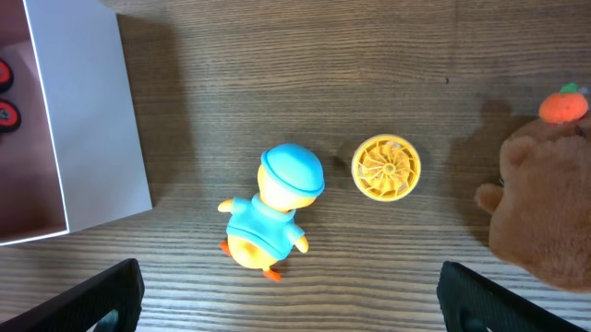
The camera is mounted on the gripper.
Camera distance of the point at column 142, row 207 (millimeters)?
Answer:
270
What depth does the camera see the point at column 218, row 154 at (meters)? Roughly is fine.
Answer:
0.27
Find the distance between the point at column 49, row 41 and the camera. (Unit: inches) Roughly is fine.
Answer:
8
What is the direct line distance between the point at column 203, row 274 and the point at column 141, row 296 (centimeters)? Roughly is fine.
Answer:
19
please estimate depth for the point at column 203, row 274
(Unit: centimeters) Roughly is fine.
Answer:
28
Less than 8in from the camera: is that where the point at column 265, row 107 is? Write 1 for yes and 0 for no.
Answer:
0
